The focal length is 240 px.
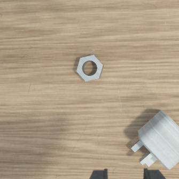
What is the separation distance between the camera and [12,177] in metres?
0.287

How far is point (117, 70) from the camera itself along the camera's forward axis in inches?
10.37

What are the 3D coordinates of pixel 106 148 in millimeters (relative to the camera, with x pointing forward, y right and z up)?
(269, 19, -68)

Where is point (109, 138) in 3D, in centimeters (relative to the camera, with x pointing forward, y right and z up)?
(26.8, 2.4, -5.6)

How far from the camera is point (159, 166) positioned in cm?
26.1

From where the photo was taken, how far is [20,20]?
277mm

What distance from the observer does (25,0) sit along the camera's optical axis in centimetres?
27.5

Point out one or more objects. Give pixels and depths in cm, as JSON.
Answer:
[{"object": "plug", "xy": [163, 141], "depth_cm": 21.8}, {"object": "nut", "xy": [82, 64], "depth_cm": 25.5}]

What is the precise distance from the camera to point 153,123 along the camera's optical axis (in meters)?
0.228

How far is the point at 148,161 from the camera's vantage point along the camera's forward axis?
24.9 centimetres

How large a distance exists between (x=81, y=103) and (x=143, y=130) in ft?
0.254

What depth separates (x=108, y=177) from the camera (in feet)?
0.887
